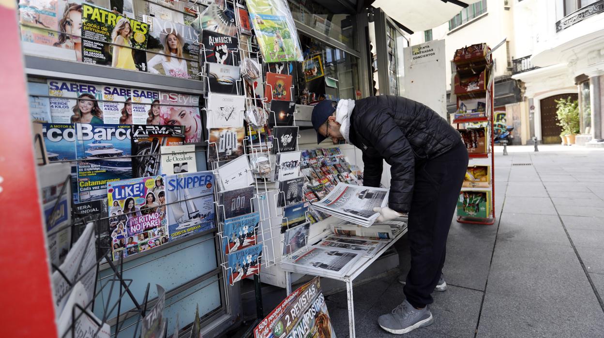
<question>Which is physically bigger? the gray sneaker at pixel (x=405, y=318) or the folded newspaper at pixel (x=354, y=203)</question>
<answer>The folded newspaper.</answer>
<question>Camera-to-folded newspaper at pixel (x=354, y=203) range? I need it in centimetres.</question>
<answer>192 centimetres.</answer>
